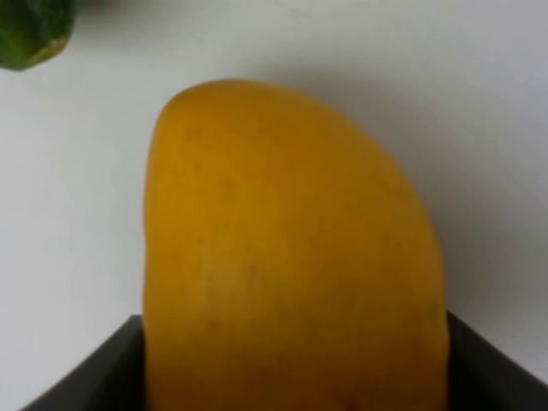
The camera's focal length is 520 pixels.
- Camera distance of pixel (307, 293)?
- Roughly 8.3 centimeters from the viewpoint.
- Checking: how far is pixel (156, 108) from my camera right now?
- Somewhere near 14.2 centimeters.
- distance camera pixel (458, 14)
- Estimated at 12.5 centimeters.
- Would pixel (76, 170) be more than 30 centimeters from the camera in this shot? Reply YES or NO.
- NO
